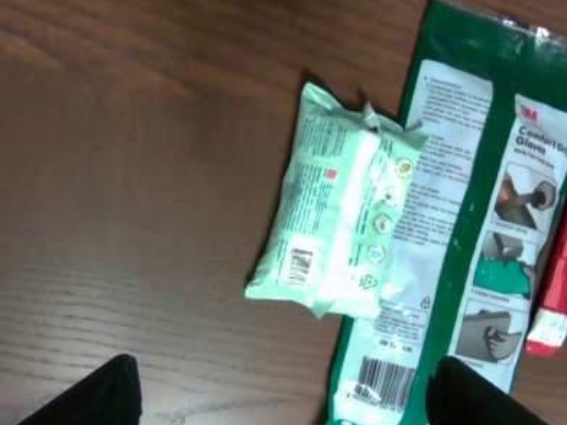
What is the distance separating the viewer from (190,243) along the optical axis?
285 mm

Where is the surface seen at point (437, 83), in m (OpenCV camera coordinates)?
(0.099, -0.083, 0.304)

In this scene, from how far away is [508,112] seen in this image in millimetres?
312

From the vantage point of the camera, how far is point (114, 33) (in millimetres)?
267

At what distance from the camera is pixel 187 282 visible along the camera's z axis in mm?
286

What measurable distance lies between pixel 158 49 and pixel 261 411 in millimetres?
233

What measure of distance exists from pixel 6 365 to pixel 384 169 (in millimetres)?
246

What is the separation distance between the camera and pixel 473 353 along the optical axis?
12.39 inches

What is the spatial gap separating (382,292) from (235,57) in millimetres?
173

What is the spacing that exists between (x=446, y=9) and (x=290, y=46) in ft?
0.356

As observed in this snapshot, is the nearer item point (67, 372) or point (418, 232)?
point (67, 372)

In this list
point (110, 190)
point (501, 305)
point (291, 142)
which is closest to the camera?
point (110, 190)

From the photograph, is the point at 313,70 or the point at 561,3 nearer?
the point at 313,70

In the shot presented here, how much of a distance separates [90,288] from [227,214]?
0.091 metres

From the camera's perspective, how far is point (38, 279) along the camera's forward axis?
26.7 cm

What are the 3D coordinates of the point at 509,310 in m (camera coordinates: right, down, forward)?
(0.154, 0.066, 0.318)

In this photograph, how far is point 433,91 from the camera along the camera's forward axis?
30.3cm

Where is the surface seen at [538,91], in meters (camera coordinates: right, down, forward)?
(0.174, -0.082, 0.319)

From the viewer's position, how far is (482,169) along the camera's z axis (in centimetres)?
30.9

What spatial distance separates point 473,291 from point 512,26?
0.179m

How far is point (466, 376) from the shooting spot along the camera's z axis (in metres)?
0.081

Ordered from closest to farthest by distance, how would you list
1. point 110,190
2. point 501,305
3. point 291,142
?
point 110,190 < point 291,142 < point 501,305

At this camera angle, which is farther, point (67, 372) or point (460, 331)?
point (460, 331)
